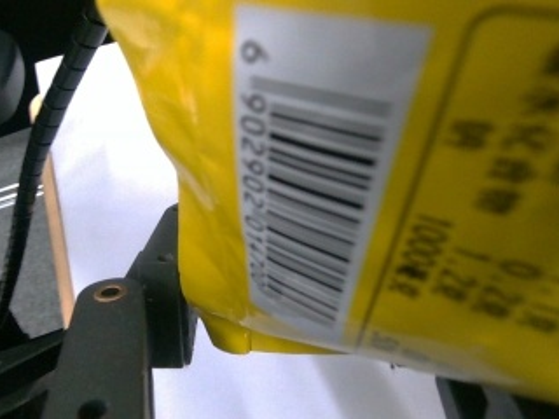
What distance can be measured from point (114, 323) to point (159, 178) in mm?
169

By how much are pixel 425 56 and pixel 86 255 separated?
19.6 centimetres

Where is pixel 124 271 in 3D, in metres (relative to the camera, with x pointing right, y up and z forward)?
(-0.078, -0.031, 0.186)

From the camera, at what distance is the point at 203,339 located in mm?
168

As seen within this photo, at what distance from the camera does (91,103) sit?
10.48 inches

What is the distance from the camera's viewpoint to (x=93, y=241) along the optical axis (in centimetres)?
19.7

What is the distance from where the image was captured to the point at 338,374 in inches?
6.34

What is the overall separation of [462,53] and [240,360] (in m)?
0.154

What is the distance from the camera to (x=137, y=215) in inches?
8.19

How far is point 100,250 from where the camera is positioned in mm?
193

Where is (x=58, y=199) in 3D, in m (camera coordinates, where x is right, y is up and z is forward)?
(-0.131, 0.006, 0.213)

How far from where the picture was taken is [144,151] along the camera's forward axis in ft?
0.781

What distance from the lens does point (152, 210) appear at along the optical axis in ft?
0.688

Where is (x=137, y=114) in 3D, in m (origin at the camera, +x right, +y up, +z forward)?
(-0.101, 0.067, 0.260)

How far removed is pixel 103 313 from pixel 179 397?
0.104 metres

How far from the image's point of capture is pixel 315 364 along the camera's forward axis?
0.536 feet
